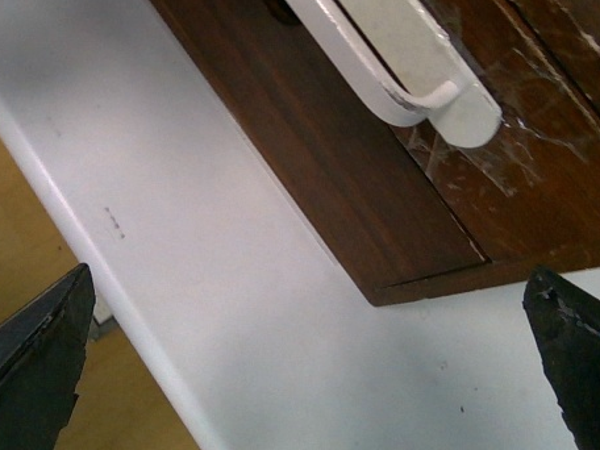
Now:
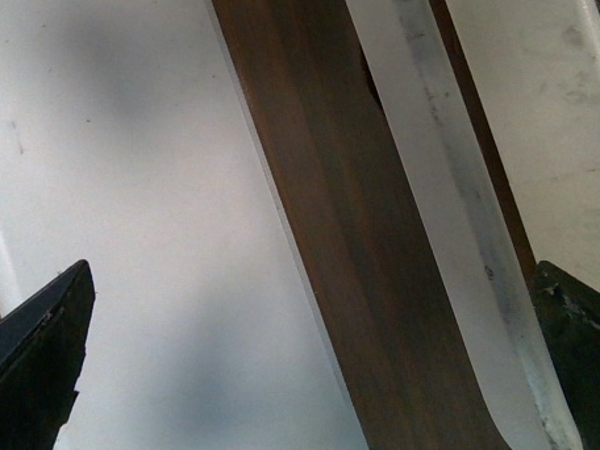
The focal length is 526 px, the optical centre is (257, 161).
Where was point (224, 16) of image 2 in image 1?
[171, 20]
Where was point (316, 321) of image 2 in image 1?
[294, 210]
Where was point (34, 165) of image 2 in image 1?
[69, 142]
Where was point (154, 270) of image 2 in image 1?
[170, 195]
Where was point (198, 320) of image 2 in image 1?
[210, 224]
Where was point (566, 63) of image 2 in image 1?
out of view
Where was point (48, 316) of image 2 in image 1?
on the gripper
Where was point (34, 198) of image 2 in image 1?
[75, 163]
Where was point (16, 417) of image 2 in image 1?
on the gripper
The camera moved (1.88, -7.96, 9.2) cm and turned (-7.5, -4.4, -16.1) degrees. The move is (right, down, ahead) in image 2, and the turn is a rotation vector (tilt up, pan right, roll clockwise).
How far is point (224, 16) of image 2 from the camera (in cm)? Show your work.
Match in image 1: (171, 20)
Lens distortion: small
With the camera's turn undone = (171, 20) rotated by (7.5, 4.4, 16.1) degrees = (262, -69)
Disparity in y = -69 - 16 = -85 px
Pixels from centre = -69 - 161 = -230 px
Depth = (focal length · move down - pixels from centre · move ahead) / disparity = (526 · (-7.96) - (-230) · 9.2) / (-85) = (-4186.96 - (-2116)) / (-85) = -2070.96 / (-85) = 24.4 cm
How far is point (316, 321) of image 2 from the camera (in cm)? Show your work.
Match in image 1: (294, 210)
Lens distortion: small
With the camera's turn undone = (294, 210) rotated by (7.5, 4.4, 16.1) degrees = (329, 156)
Disparity in y = 156 - 321 = -165 px
Pixels from centre = 156 - 161 = -5 px
Depth = (focal length · move down - pixels from centre · move ahead) / disparity = (526 · (-7.96) - (-5) · 9.2) / (-165) = (-4186.96 - (-46)) / (-165) = -4140.96 / (-165) = 25.1 cm
